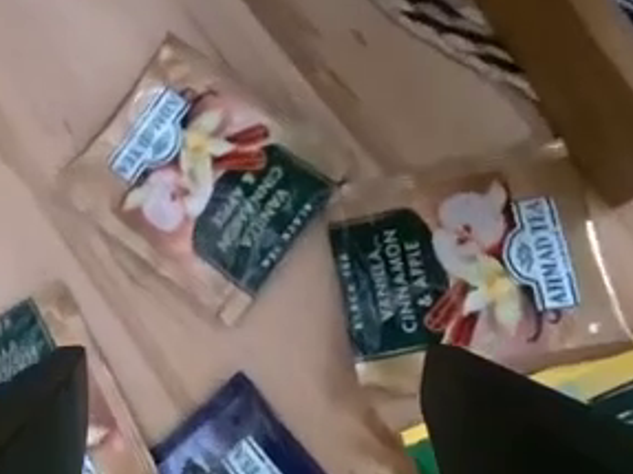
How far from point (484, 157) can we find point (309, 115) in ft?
0.179

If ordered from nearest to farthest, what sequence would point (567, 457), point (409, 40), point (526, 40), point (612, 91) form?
point (567, 457) < point (612, 91) < point (526, 40) < point (409, 40)

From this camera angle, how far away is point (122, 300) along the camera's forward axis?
223 millimetres

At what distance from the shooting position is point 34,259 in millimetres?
226

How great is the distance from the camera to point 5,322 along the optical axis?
22.1 cm

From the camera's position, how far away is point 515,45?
8.74 inches

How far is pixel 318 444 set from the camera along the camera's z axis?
0.213m

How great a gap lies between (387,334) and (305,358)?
0.083 ft

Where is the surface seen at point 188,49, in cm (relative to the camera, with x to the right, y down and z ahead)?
(-4.3, -6.3, 23.6)

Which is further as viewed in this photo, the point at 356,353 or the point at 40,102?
the point at 40,102

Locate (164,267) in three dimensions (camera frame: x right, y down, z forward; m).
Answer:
(-0.049, 0.010, 0.224)

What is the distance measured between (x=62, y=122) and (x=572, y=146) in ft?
0.527

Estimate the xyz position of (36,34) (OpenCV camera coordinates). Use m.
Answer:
(-0.099, -0.072, 0.241)

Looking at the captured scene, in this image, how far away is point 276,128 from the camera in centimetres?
23.0

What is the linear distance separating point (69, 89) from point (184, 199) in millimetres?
58

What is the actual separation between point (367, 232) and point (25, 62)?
0.132 m

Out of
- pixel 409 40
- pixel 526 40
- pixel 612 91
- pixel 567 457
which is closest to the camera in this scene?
pixel 567 457

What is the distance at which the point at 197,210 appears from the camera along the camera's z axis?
0.740 feet

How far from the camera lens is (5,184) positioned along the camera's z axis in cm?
23.1

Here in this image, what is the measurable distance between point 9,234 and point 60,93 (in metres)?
0.052

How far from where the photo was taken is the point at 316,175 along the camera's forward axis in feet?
0.743

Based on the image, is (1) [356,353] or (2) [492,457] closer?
(2) [492,457]

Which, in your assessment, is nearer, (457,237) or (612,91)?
(612,91)
